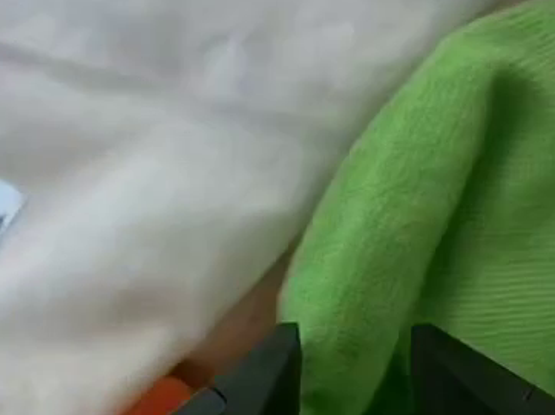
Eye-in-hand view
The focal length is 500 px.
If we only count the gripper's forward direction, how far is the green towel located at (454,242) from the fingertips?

1.2 in.

